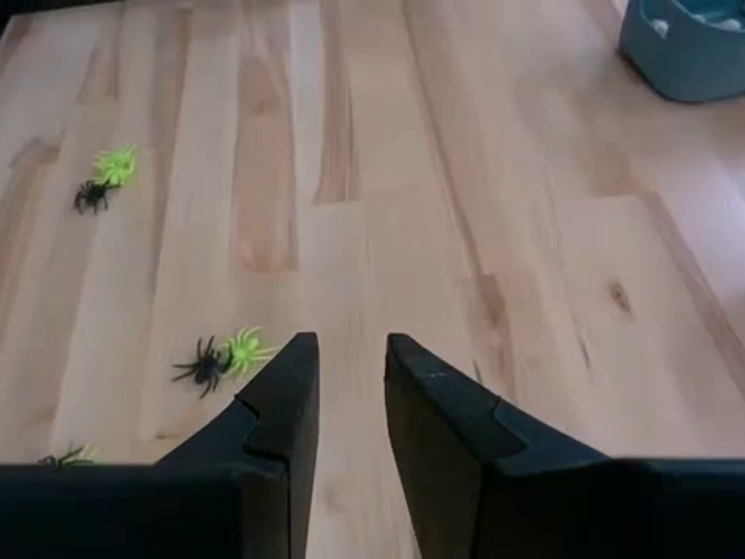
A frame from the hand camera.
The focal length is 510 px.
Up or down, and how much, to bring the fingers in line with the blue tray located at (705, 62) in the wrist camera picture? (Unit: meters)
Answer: 0.071 m up
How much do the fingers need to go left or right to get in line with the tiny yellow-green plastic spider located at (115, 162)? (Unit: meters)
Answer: 0.153 m to the left
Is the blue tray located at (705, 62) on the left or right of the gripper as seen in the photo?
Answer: right
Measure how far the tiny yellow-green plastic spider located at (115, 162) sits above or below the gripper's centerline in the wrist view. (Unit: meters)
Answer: 0.006 m up
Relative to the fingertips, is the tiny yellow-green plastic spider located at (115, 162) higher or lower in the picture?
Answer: higher
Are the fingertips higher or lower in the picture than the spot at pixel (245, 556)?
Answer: higher
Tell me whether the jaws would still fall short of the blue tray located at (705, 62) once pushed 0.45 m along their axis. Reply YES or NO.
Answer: NO
